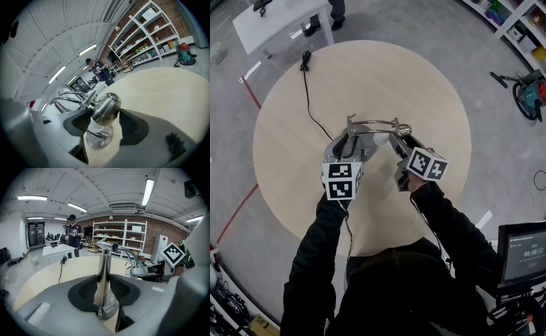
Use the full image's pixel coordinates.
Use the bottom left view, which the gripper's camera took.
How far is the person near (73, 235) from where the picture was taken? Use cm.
approximately 112.3 cm

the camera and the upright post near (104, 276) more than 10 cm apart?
no

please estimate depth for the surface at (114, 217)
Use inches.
approximately 117.0 in

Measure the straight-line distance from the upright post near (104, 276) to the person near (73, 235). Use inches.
approximately 53.5 in

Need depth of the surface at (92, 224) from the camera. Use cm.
approximately 388.4 cm

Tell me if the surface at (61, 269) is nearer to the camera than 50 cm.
yes

